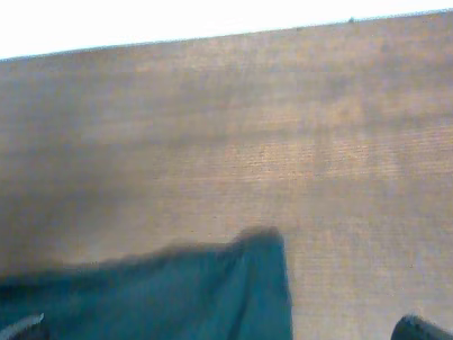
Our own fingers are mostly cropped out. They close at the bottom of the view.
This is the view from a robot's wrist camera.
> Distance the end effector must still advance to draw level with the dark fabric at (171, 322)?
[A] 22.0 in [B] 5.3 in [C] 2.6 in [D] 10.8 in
B
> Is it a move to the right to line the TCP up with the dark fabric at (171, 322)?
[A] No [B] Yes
A
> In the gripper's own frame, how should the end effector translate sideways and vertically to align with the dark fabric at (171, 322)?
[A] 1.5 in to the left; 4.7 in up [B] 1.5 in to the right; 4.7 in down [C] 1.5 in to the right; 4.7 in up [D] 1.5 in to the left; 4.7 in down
D
